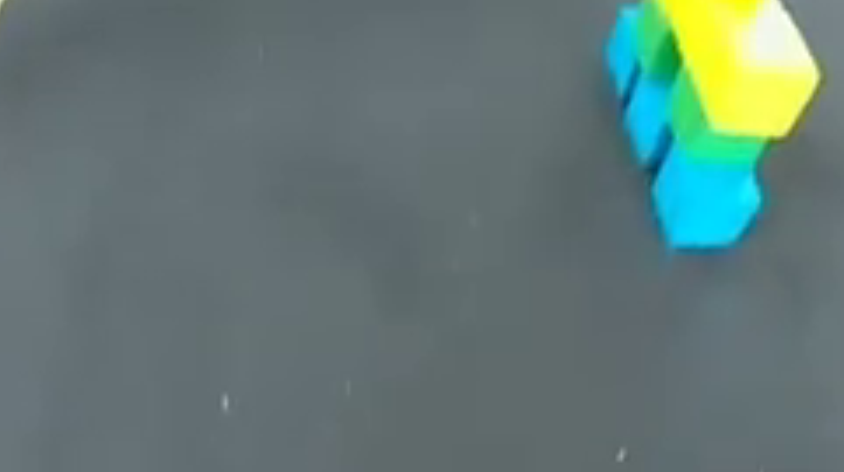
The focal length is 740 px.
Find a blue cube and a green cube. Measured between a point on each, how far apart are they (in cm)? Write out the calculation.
Blue cube: pixel (709, 201), depth ≈ 26.6 cm
Green cube: pixel (691, 134), depth ≈ 25.6 cm
Difference in the image plane ≈ 2.4 cm
Depth difference = 26.6 - 25.6 = 1.0 cm
Straight-line distance = √(difference in the image plane² + depth difference²) = √(2.4² + 1.0²) = 2.6 cm
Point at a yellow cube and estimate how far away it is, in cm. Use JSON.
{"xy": [754, 71], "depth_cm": 21.6}
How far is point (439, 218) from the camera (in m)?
0.277
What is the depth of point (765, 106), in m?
0.226
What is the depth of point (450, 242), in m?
0.272
